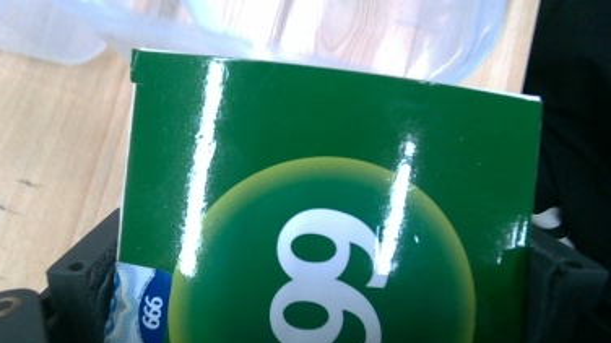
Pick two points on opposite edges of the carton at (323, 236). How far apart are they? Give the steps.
Physical size ≈ 8.0 cm
Opposite edges: (121, 218), (526, 254)
Size in pixels = √((526 - 121)² + (254 - 218)²) = 407 px
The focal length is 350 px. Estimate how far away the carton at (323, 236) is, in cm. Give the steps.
Distance = focal length · physical size / size in pixels = 350 · 8.0 / 407 = 6.9 cm
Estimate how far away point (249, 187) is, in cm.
6.7
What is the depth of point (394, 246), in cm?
6.7
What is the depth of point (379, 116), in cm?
6.7
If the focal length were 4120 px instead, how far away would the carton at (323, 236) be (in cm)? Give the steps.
Distance = focal length · physical size / size in pixels = 4120 · 8.0 / 407 = 81.0 cm
